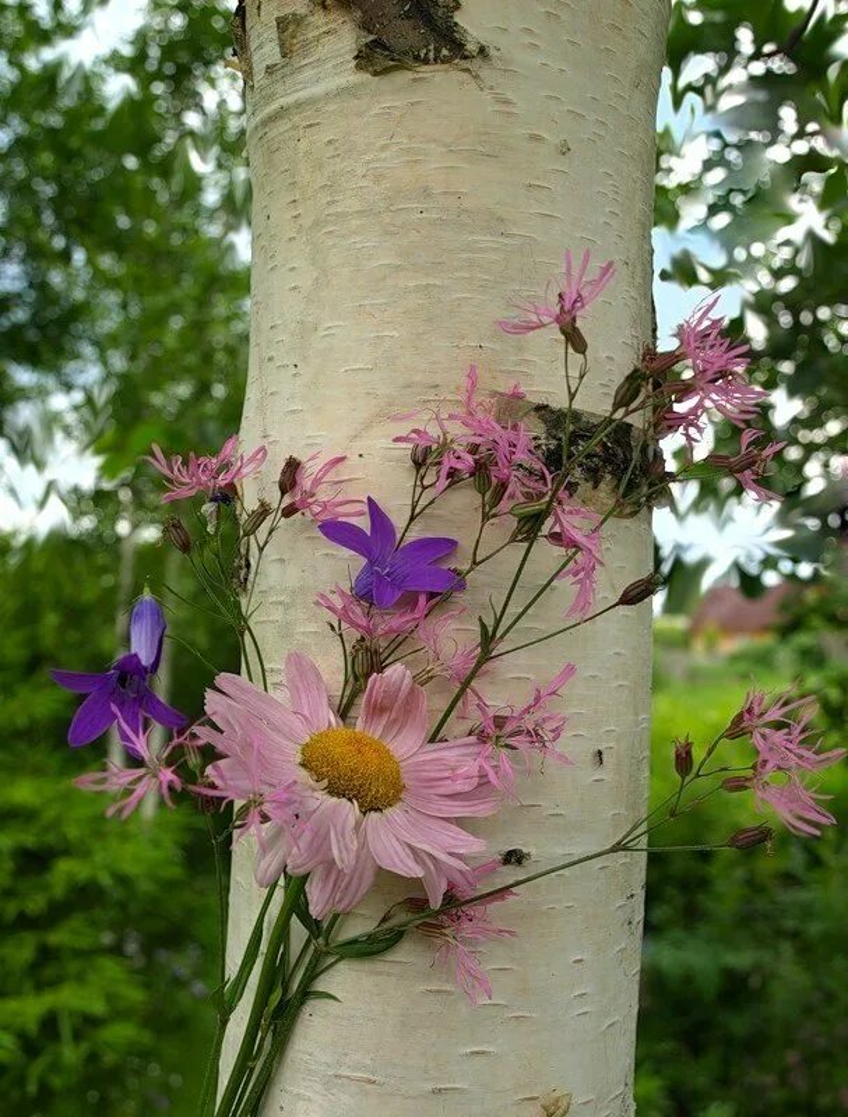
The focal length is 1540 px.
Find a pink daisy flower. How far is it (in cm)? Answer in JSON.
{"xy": [355, 783], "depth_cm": 32.5}
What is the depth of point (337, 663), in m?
0.354
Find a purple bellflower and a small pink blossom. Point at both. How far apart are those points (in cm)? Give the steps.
Purple bellflower: pixel (123, 684), depth: about 37.4 cm
Small pink blossom: pixel (481, 447), depth: about 34.5 cm
Gap in the image plane: about 10.2 cm
Depth gap = 37.4 - 34.5 = 2.9 cm
Total distance = sqrt(gap in the image plane^2 + depth gap^2) = sqrt(10.2^2 + 2.9^2) = 10.6 cm
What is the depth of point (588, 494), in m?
0.362
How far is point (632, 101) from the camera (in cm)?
38.5
